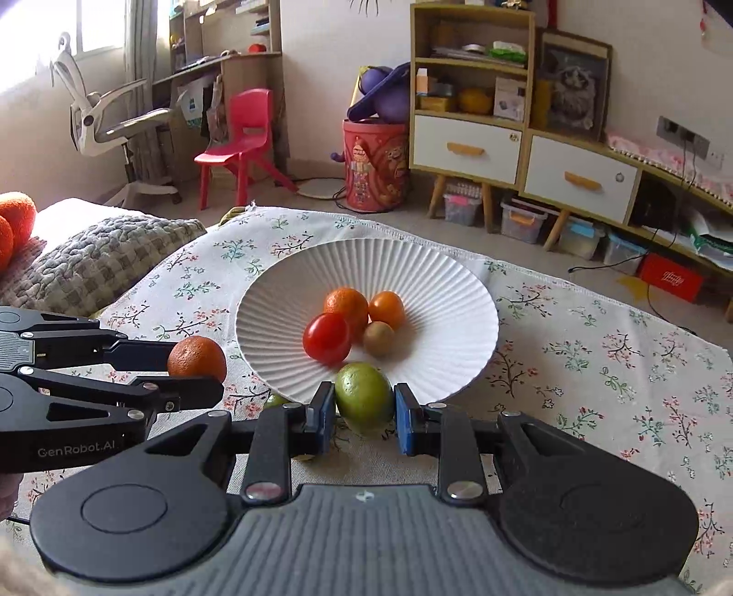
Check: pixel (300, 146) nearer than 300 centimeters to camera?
yes
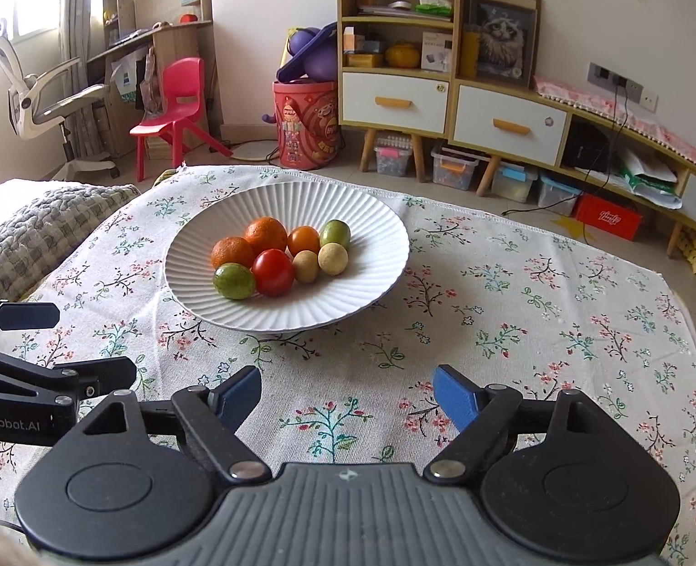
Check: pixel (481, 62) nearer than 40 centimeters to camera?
no
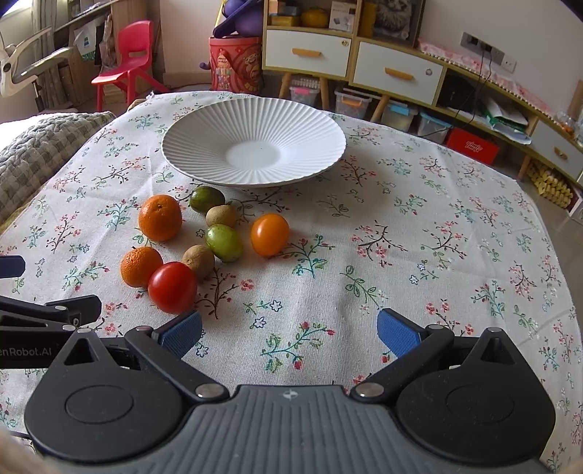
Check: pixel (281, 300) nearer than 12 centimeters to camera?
no
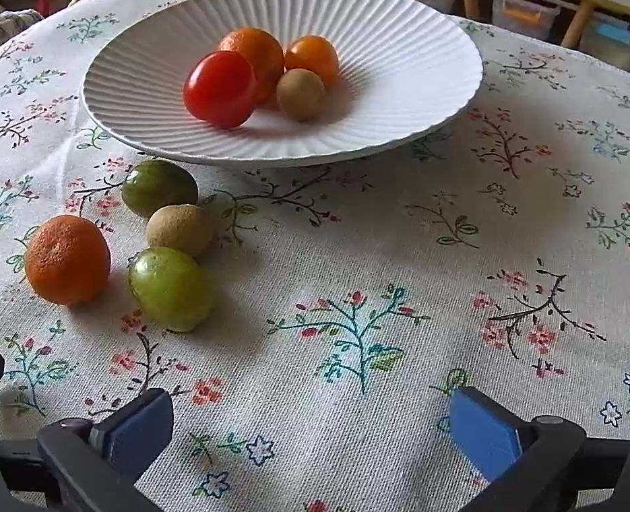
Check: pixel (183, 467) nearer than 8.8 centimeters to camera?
no
